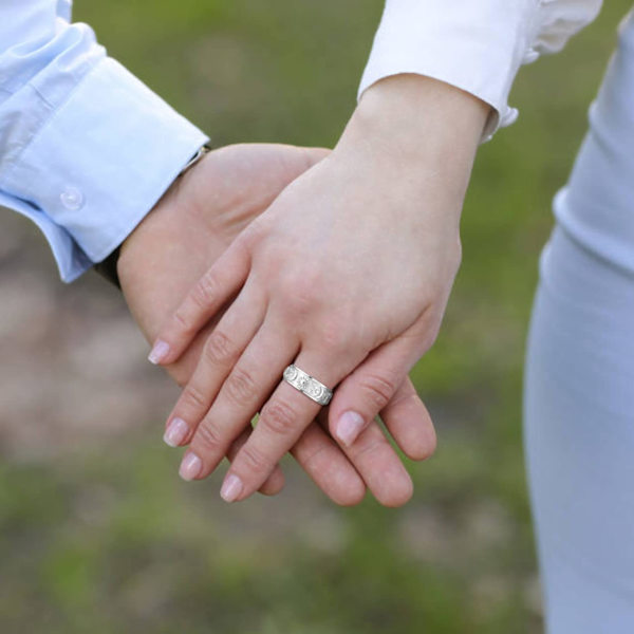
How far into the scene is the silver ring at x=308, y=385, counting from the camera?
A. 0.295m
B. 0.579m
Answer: B.
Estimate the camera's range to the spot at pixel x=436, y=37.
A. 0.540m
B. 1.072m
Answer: A.
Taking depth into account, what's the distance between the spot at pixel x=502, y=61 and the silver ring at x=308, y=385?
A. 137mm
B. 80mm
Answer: A.
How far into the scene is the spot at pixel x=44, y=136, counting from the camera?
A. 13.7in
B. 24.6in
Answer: B.
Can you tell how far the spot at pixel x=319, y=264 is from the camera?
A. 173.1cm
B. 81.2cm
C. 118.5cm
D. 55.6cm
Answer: D.
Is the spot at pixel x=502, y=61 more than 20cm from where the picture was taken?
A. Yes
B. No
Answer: A.
